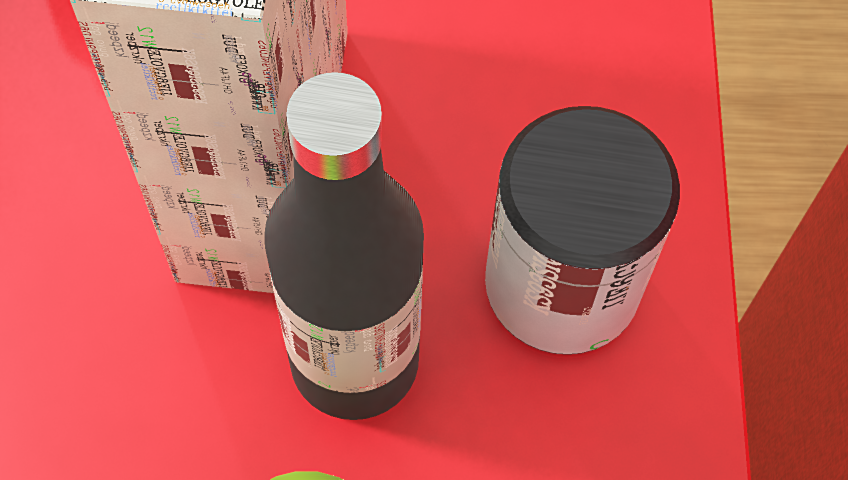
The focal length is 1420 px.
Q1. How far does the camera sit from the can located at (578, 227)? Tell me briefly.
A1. Close to 56.9 centimetres.

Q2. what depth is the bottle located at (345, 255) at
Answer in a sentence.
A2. It's roughly 50.3 centimetres from the lens.

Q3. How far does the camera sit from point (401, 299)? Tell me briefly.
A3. Somewhere near 54.0 centimetres.

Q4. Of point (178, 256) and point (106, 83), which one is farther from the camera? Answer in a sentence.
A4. Point (178, 256) is further away.

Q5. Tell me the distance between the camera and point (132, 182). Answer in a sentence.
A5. Its depth is about 69.7 centimetres.

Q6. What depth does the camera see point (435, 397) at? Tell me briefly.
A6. Looks like 65.4 centimetres.

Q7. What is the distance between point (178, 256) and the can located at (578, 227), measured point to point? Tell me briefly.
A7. Roughly 18.9 centimetres.

